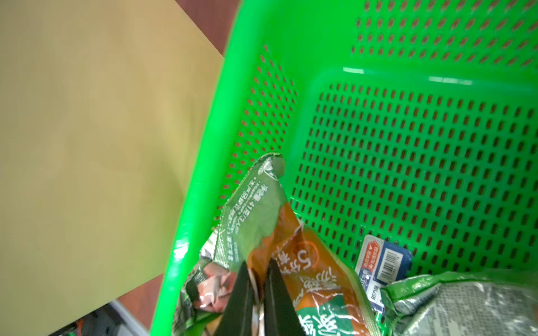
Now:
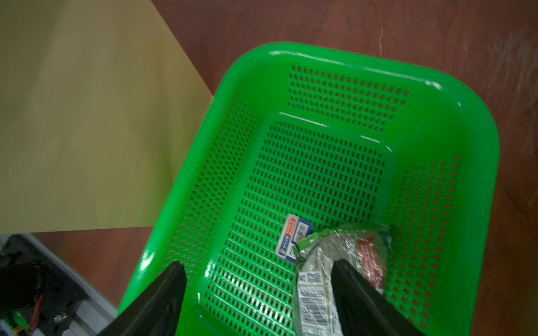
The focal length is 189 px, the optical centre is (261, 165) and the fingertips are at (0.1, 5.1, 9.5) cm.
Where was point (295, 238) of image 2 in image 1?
[380, 275]
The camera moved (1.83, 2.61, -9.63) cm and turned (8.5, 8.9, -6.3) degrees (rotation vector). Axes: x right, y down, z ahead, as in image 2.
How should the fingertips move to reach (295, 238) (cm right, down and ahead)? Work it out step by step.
In image 1: (380, 275)
Lens distortion: small
With the camera's turn undone = (380, 275) rotated by (-8.5, -8.9, 6.3) degrees = (338, 317)
Shift in y = 317 - 238 = 79 px
Pixels from centre = 317 - 165 = 152 px
Depth = (focal length * move down - pixels from centre * move ahead) / shift = (189 * 2.61 - 152 * (-9.63)) / 79 = (493.29 - (-1463.76)) / 79 = 1957.05 / 79 = 24.8 cm
Right of the camera: about 4.5 cm
Down from the camera: about 8.9 cm
From the fingertips = (right, down, depth) - fingertips = (4.5, 8.9, 24.8) - (0.1, 5.1, 9.5) = (4.4, 3.8, 15.3) cm
Between the fingers? no
